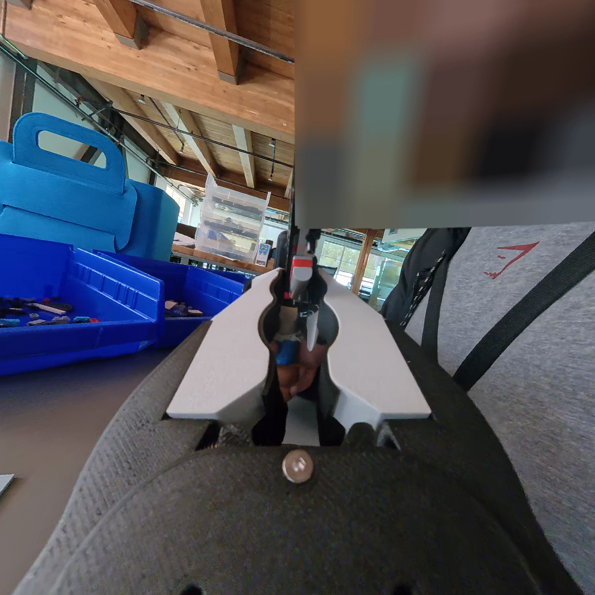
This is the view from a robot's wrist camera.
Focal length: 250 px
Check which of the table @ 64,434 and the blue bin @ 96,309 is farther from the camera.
The blue bin is the more distant one.

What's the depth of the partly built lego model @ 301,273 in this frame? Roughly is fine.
Looks like 11 cm.

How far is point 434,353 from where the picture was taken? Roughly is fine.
Close to 23 cm.

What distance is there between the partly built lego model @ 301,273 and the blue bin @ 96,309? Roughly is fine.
About 42 cm, straight-line.

